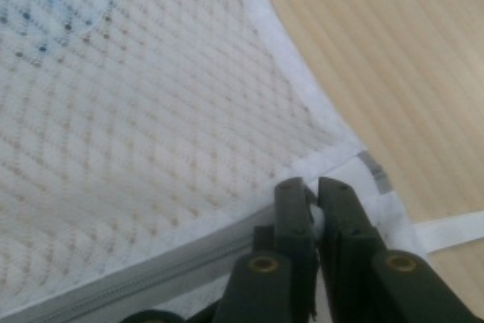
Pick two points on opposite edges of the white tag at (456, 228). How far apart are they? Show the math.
Actual size ≈ 1.1 cm
Opposite edges: (454, 215), (459, 244)
Apparent size = √((459 - 454)² + (244 - 215)²) = 29 px
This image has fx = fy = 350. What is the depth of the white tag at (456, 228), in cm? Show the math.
Distance = focal length · actual size / apparent size = 350 · 1.1 / 29 = 13.3 cm
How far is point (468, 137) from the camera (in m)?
0.154
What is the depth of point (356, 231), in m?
0.076
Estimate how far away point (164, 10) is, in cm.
14.3
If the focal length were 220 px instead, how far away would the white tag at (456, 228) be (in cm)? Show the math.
Distance = focal length · actual size / apparent size = 220 · 1.1 / 29 = 8.3 cm
